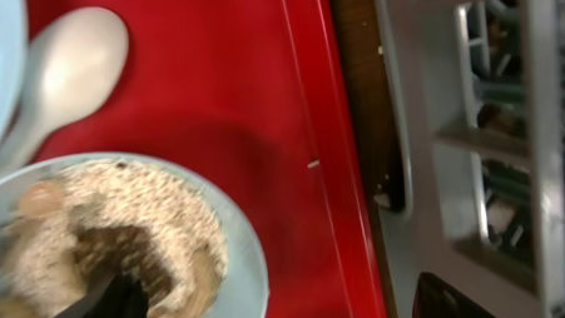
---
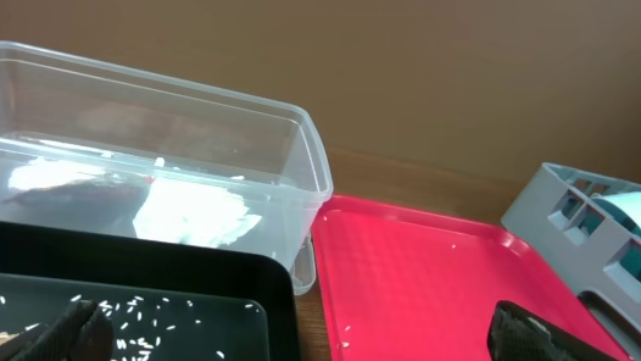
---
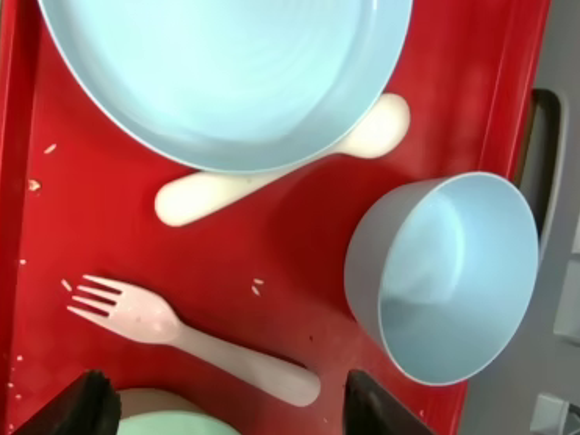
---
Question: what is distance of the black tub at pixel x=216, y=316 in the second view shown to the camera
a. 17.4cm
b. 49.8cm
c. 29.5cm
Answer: c

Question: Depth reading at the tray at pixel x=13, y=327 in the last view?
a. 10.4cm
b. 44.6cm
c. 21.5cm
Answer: c

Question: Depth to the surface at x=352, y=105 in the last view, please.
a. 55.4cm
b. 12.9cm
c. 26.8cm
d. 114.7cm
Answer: c

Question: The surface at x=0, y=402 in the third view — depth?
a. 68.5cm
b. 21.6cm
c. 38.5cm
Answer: b

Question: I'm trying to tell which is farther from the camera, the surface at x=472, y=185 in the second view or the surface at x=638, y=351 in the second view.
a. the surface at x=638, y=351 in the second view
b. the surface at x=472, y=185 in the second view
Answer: b

